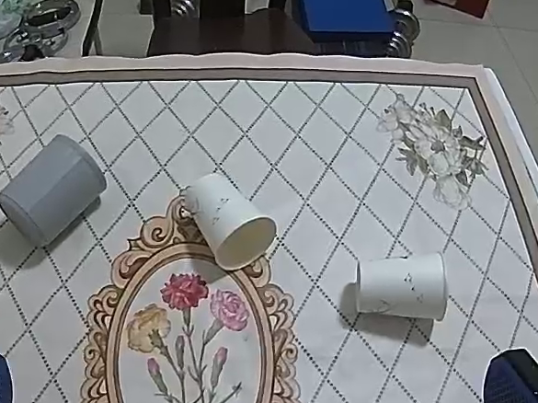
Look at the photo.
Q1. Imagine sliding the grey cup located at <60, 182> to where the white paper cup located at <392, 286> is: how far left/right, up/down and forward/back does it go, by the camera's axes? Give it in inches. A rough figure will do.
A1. right: 13 inches; down: 4 inches; back: 2 inches

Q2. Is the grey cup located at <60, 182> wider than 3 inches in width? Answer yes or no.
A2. yes

